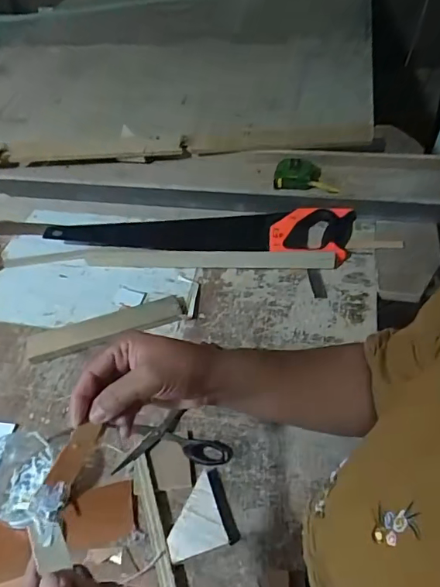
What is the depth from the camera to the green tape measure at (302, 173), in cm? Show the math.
Edges: (273, 186), (338, 191)
Physical size across the view ~ 12.2 cm
Apparent size = sqrt((338 - 273)**2 + (191 - 186)**2) = 65 px
Focal length ~ 450 px
Distance from the camera = focal length * physical size / apparent size = 450 * 12.2 / 65 = 84.5 cm
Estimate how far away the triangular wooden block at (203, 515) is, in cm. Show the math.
Edges: (203, 470), (229, 545)
Physical size across the view ~ 8.7 cm
Apparent size = sqrt((229 - 203)**2 + (545 - 470)**2) = 79 px
Distance from the camera = focal length * physical size / apparent size = 450 * 8.7 / 79 = 49.6 cm
